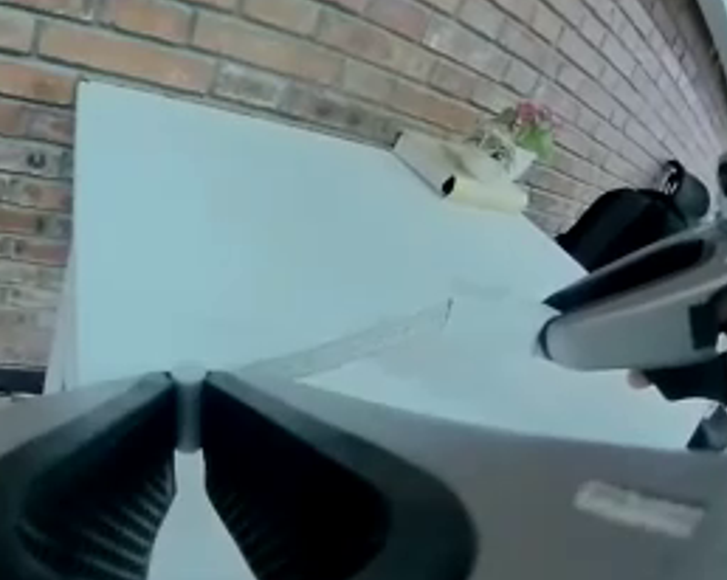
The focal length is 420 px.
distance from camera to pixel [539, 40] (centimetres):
79
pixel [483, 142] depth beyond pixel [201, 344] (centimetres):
43
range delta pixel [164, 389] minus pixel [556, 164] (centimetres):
-103
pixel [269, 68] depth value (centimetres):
52
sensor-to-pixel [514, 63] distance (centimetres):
79
